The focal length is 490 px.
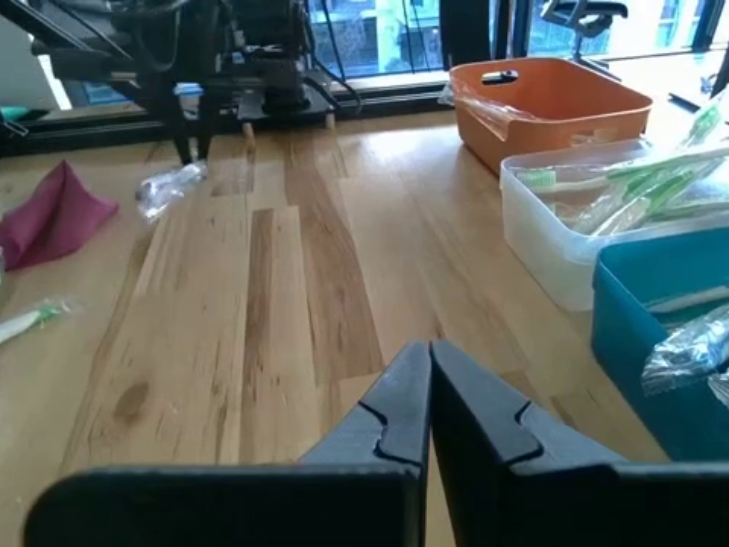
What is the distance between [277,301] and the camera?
371 millimetres

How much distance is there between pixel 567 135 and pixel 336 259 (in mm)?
224

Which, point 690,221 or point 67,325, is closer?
point 690,221

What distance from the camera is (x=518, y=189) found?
1.158 feet

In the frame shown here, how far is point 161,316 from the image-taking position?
364 mm

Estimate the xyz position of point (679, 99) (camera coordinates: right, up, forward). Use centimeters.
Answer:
(199.7, 110.3, 298.4)

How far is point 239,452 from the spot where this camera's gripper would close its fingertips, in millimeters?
197

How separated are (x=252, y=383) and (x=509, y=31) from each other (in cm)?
319.7

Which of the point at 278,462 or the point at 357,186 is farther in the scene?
the point at 357,186

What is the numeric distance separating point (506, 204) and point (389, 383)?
33.1 cm

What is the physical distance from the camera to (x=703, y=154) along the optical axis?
32.7 centimetres

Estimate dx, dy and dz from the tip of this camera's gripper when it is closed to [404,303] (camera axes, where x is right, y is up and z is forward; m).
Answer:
(0.014, -0.003, 0.251)

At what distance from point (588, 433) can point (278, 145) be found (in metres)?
0.490

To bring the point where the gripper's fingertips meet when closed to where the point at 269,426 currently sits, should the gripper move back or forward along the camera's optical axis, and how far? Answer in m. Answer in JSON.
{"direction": "forward", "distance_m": 0.172}

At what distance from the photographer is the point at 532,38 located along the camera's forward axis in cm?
332.9

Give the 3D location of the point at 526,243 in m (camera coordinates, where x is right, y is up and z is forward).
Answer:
(0.122, 0.022, 0.365)

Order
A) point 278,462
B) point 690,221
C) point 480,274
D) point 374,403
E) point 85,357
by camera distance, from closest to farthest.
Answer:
point 374,403 < point 278,462 < point 690,221 < point 85,357 < point 480,274

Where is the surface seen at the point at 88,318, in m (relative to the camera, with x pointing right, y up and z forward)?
(-0.202, -0.033, 0.368)

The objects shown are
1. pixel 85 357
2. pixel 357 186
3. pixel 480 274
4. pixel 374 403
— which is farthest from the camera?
pixel 357 186

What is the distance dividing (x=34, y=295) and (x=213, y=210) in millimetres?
166

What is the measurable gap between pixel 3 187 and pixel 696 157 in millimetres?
673

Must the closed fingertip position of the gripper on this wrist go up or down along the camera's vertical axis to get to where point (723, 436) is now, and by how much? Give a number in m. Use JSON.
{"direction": "down", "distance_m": 0.053}

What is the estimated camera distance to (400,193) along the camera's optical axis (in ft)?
1.622

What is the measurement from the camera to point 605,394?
279 millimetres

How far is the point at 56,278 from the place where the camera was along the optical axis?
0.411 metres

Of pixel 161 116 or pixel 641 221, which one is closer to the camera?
pixel 641 221

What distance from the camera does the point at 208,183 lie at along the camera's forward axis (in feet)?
1.777
